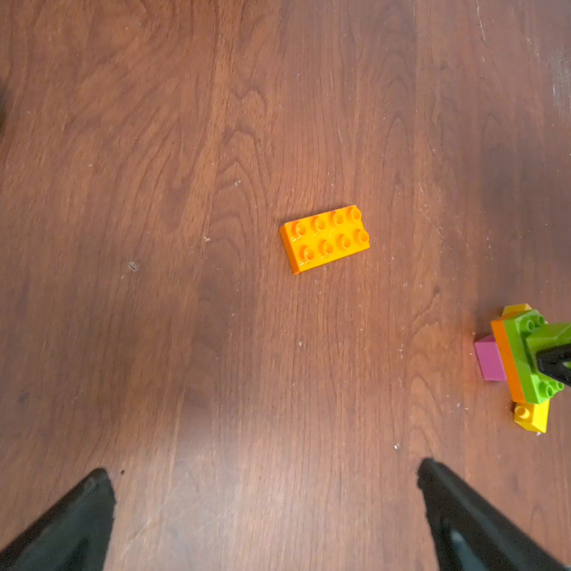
Does the right side of the frame lie nearer to the pink brick at (x=485, y=346) than the left side does? Format: JSON

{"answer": "yes"}

If you push the pink brick at (x=485, y=346) toward the centre of the photo, on which side of it are you, right or left? Format: JSON

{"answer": "right"}

